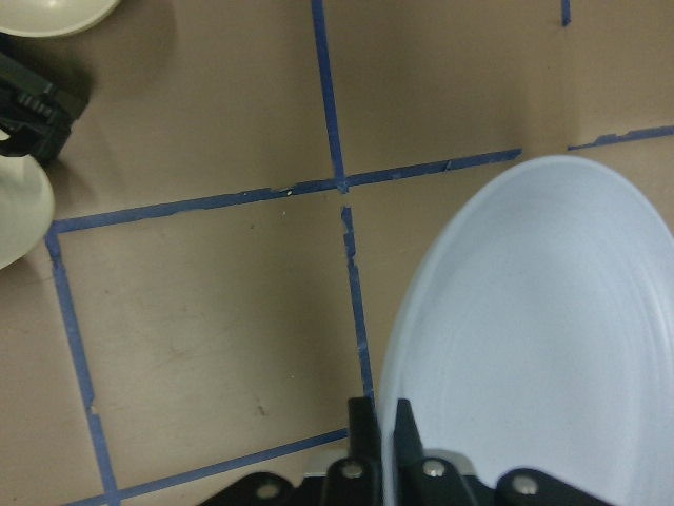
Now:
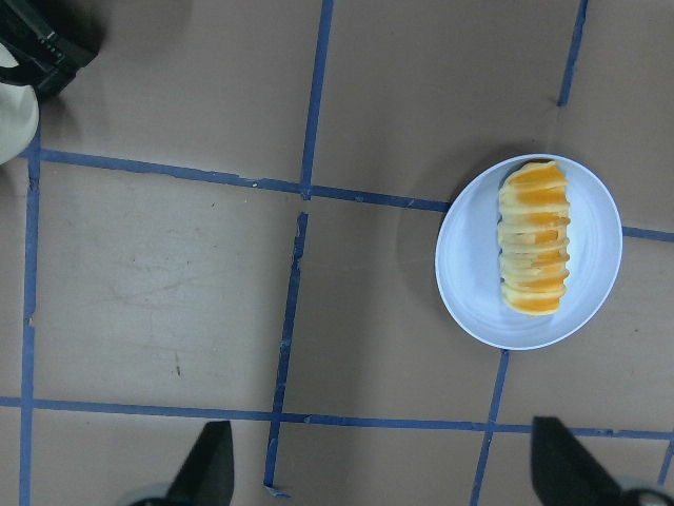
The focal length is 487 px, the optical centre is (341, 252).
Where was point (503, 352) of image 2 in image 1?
hidden
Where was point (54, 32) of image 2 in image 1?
moved
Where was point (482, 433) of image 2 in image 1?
hidden
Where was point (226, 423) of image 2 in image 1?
on the gripper
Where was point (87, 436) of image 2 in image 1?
out of view
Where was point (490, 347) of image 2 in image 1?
hidden
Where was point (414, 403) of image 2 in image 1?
hidden
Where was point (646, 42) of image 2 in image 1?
out of view
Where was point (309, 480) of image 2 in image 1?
out of view
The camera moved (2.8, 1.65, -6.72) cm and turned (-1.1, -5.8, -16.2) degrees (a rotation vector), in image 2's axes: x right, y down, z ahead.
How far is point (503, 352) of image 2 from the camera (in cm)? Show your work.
In image 1: hidden, so can't triangulate
Estimated depth ≈ 53.6 cm
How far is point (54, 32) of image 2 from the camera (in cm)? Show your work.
In image 1: it moved, so can't triangulate
Estimated depth ≈ 36.8 cm
